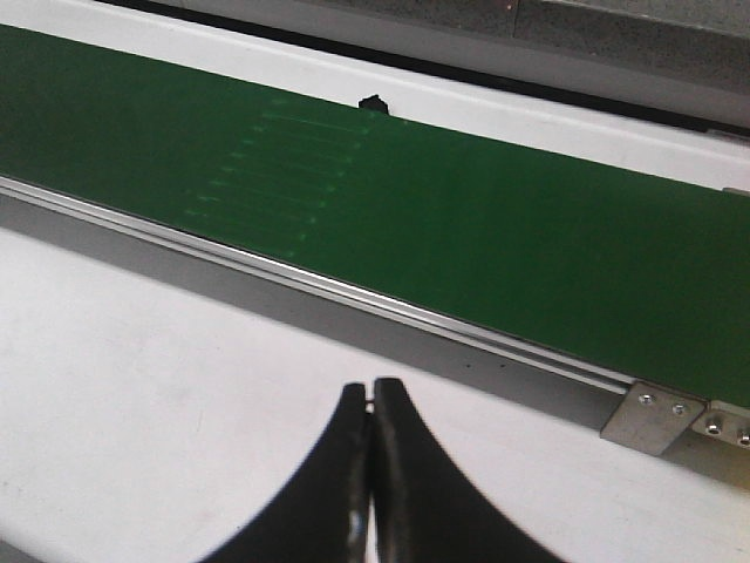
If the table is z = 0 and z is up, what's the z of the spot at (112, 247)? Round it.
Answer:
0.00 m
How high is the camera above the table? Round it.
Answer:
0.33 m
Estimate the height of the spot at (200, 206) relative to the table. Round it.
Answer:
0.07 m
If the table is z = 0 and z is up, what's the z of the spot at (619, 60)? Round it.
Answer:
0.06 m
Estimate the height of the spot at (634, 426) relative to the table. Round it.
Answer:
0.03 m
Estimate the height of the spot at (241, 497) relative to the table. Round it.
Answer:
0.00 m
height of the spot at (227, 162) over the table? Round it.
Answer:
0.07 m
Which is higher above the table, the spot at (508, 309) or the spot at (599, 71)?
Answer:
The spot at (508, 309)
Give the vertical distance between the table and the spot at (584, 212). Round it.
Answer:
0.07 m
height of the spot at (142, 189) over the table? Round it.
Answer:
0.07 m
